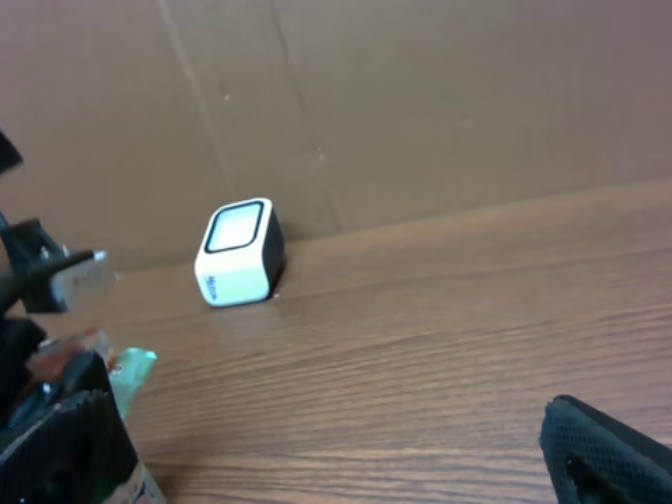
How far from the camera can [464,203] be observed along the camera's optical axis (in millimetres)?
605

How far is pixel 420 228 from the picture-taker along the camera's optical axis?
1.961 ft

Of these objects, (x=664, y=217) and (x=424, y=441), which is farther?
(x=664, y=217)

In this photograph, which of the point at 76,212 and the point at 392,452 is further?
the point at 76,212

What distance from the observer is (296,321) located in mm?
484

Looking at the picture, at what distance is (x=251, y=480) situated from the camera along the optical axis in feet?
1.036

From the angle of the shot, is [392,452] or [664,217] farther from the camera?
[664,217]

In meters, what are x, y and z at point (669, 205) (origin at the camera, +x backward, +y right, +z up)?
(-0.484, 0.355, 0.050)

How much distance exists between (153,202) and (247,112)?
220 mm

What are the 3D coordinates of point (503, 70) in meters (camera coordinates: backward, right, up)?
(-0.523, 0.193, 0.209)

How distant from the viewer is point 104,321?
61.5 centimetres

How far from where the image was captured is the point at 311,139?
60.4 cm

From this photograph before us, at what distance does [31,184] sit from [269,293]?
48.5 cm

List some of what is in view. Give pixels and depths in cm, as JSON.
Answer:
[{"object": "cardboard wall", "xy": [472, 97], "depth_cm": 54.3}]

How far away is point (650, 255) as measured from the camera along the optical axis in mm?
418

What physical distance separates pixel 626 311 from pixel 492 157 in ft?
0.880

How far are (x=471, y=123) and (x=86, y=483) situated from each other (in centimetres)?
55.6

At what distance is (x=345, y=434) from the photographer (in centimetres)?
32.9
